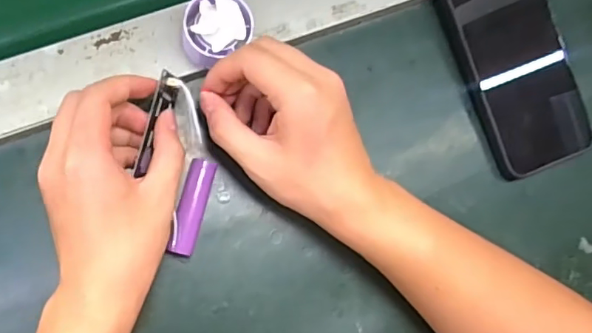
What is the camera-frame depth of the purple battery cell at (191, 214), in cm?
36.1
